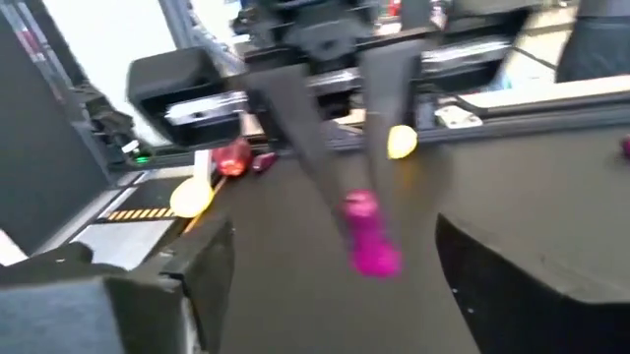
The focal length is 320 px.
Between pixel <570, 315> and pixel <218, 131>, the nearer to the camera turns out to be pixel <570, 315>.
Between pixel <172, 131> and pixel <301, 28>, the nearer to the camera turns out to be pixel <301, 28>.
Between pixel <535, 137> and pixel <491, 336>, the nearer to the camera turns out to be pixel <491, 336>.
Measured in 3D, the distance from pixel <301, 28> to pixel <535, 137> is 50.8 centimeters.
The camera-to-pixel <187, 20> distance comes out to 49.0 centimeters.
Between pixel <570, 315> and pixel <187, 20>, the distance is 56.4 centimeters.
